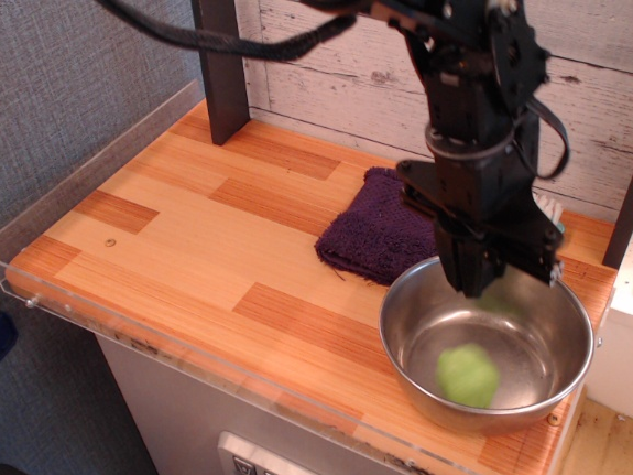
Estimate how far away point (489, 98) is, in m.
0.278
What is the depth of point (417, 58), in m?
0.286
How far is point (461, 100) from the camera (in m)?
0.281
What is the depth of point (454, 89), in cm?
27.9
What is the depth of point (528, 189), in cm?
33.4
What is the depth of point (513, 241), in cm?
33.7
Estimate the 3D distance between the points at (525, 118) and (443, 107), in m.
0.044
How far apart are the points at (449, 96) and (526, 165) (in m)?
0.069
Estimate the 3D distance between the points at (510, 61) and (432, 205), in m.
0.114
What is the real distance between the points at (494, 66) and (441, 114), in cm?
3.8
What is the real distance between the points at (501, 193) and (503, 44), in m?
0.088
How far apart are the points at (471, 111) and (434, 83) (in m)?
0.020
